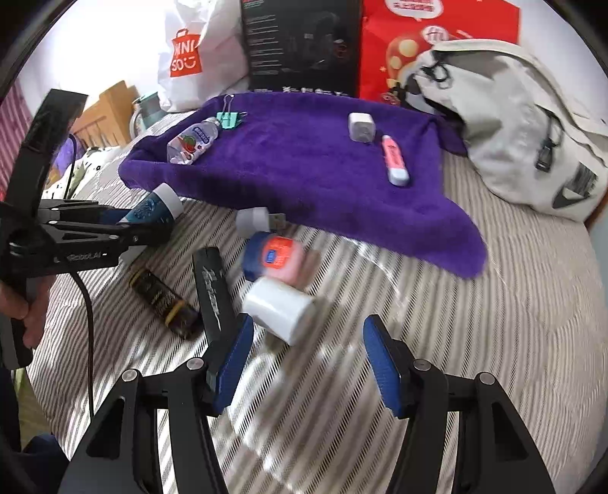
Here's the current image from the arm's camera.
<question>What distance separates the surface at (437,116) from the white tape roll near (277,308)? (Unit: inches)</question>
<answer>11.0 inches.</answer>
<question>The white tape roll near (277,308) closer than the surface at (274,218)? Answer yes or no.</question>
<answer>Yes.</answer>
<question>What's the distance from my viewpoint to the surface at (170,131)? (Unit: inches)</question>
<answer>9.5 inches.</answer>
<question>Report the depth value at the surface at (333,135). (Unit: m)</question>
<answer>0.250 meters.</answer>
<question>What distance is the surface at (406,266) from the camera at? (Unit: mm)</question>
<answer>154 millimeters.</answer>
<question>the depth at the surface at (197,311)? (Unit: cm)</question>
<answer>13.5 centimeters.</answer>
